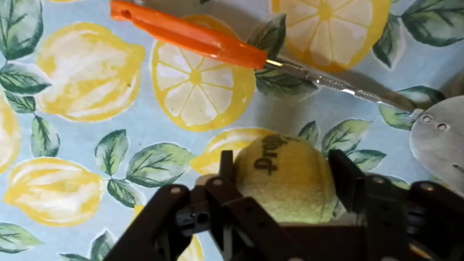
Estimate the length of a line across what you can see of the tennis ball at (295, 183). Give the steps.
True span ~ 6.2 cm
Edge pixels: (247, 145), (332, 213)
Apparent span = sqrt((332 - 247)**2 + (213 - 145)**2) = 109 px
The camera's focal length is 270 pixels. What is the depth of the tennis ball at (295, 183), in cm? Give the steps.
Depth = focal length * true span / apparent span = 270 * 6.2 / 109 = 15.4 cm
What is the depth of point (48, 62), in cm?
19.0
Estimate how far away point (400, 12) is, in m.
0.171
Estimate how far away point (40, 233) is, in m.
0.242
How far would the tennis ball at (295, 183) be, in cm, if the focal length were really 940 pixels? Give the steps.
Depth = focal length * true span / apparent span = 940 * 6.2 / 109 = 53.5 cm
